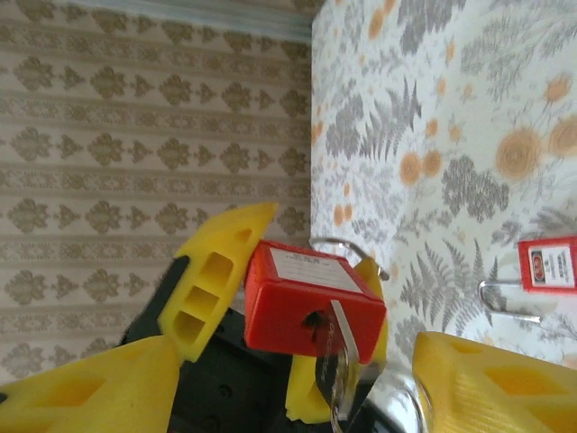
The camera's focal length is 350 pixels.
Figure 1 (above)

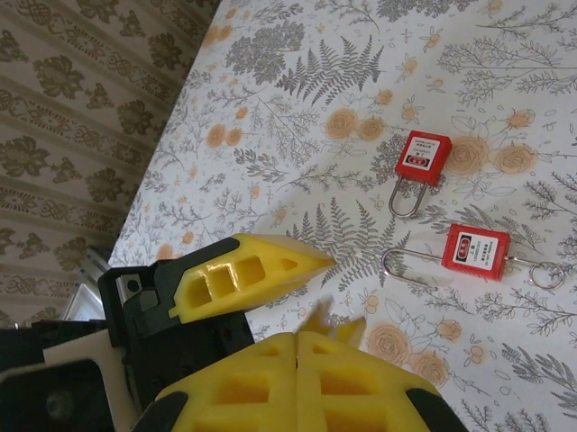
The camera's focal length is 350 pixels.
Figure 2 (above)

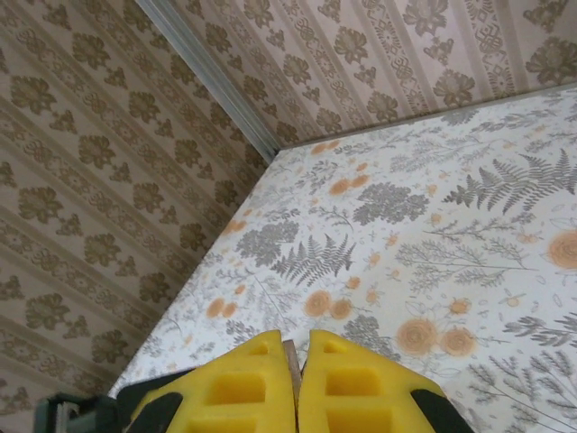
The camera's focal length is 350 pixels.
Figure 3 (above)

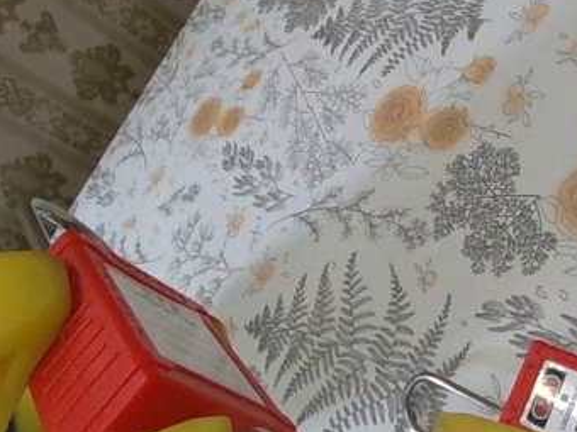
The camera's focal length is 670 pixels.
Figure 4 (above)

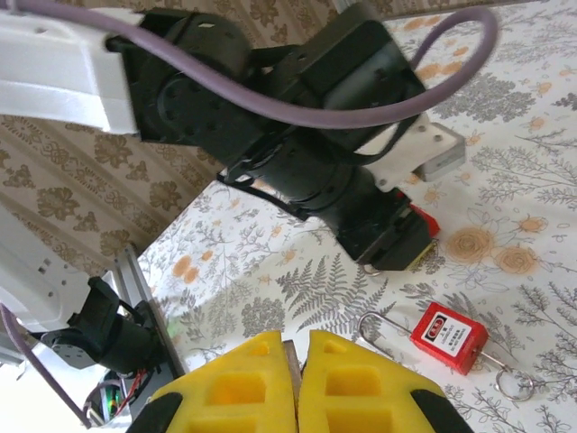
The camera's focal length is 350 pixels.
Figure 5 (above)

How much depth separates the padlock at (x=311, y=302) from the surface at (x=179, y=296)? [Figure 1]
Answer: Along the viewing axis, the surface at (x=179, y=296) lies beyond the padlock at (x=311, y=302) by 29 millimetres.
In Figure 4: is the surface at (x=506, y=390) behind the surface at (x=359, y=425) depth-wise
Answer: No.
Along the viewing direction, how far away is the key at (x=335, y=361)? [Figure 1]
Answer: The camera sees the key at (x=335, y=361) at a depth of 91 millimetres.
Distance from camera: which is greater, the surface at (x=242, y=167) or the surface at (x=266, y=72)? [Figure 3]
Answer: Checking the surface at (x=242, y=167) against the surface at (x=266, y=72), the farther from the camera turns out to be the surface at (x=242, y=167).
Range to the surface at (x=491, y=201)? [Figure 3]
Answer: The surface at (x=491, y=201) is at a depth of 425 millimetres.
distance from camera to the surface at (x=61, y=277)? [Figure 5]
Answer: The surface at (x=61, y=277) appears at a camera distance of 373 millimetres.
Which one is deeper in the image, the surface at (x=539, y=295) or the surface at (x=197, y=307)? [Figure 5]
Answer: Given the surface at (x=197, y=307) and the surface at (x=539, y=295), the farther one from the lens is the surface at (x=197, y=307).
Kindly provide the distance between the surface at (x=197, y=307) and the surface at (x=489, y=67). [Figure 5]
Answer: From the surface at (x=197, y=307) to the surface at (x=489, y=67) it is 517 millimetres.
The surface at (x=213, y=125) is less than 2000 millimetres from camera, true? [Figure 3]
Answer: Yes.
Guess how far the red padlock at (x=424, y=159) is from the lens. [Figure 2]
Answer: From the lens, the red padlock at (x=424, y=159) is about 334 millimetres away.
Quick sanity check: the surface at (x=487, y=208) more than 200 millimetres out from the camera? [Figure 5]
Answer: Yes.
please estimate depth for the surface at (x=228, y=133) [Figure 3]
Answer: The surface at (x=228, y=133) lies at roughly 898 millimetres from the camera.
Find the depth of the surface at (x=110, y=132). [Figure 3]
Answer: The surface at (x=110, y=132) has a depth from the camera of 709 millimetres.
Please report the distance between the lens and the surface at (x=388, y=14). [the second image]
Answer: The estimated depth of the surface at (x=388, y=14) from the camera is 426 millimetres.
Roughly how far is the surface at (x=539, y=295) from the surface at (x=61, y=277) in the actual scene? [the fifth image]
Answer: The Euclidean distance from the surface at (x=539, y=295) to the surface at (x=61, y=277) measures 452 millimetres.
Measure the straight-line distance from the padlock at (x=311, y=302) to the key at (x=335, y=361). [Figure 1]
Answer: distance from the padlock at (x=311, y=302) to the key at (x=335, y=361) is roughly 16 millimetres
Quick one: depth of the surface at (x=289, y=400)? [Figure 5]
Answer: Measured from the camera, the surface at (x=289, y=400) is 61 millimetres away.
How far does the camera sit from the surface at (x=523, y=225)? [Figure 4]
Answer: The range from the camera to the surface at (x=523, y=225) is 311 millimetres.
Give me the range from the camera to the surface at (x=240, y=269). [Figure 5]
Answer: The z-distance from the camera to the surface at (x=240, y=269) is 496 millimetres.
